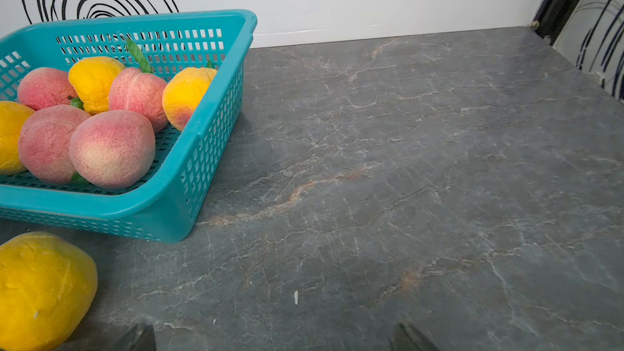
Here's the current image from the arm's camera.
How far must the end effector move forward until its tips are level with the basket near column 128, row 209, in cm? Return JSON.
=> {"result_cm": 5.6}
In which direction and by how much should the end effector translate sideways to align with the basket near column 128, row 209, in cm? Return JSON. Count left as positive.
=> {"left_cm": 8.4}
